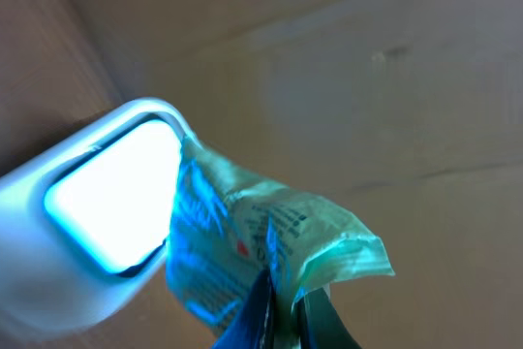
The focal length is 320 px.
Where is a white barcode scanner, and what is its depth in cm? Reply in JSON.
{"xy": [75, 211], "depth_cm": 15.4}
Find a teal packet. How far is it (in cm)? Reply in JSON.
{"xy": [252, 224], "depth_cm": 10.3}
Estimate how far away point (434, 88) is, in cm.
22.8
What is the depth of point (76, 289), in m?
0.16
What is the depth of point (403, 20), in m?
0.21
